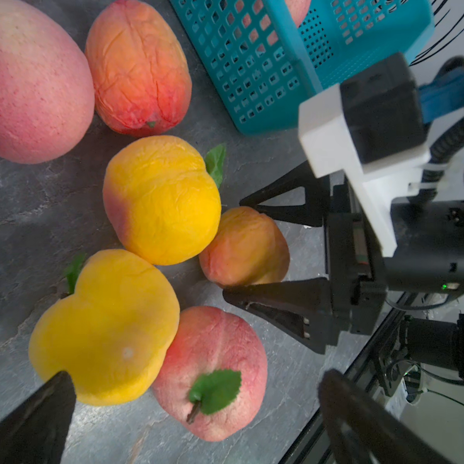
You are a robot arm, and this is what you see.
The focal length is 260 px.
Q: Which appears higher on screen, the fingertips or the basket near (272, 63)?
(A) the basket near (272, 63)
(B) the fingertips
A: A
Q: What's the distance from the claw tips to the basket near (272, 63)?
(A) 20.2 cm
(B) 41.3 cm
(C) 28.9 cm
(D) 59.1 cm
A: A
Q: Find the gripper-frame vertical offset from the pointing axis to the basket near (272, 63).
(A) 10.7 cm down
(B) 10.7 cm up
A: B
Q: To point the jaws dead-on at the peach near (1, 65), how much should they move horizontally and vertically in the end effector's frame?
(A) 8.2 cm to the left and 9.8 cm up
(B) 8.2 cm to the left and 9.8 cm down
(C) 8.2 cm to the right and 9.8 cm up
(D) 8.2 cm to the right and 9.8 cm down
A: A
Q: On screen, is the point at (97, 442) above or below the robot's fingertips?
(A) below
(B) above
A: A
